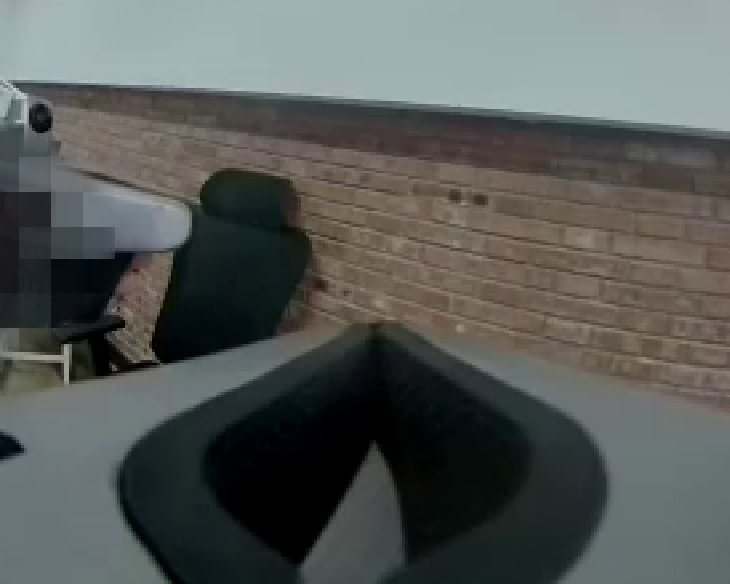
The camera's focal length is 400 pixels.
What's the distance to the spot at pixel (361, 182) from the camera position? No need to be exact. About 1.21m.
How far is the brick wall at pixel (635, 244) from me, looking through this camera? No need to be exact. About 0.89m.
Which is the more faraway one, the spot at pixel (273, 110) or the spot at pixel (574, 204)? The spot at pixel (273, 110).
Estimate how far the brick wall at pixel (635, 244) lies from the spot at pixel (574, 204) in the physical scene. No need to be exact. About 0.18m.
